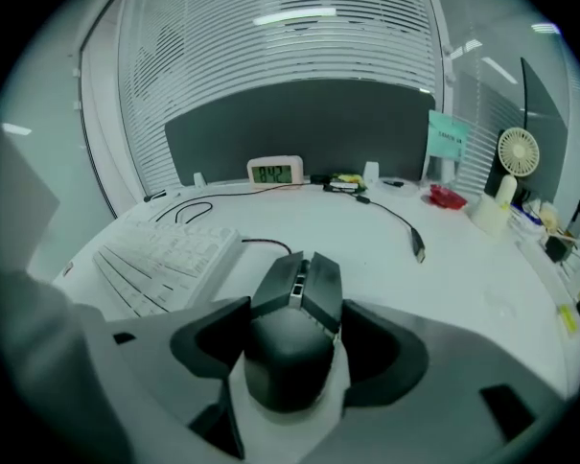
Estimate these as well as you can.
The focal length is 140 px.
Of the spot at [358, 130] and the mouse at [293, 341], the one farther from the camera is the spot at [358, 130].
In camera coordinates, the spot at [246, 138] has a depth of 13.3in.
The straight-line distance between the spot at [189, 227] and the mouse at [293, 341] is 6.9in.
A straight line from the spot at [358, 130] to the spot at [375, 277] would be 13.0in long.
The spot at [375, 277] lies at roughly 5.2in from the camera.
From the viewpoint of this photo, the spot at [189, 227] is 6.6in away.
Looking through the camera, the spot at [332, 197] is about 11.5in away.
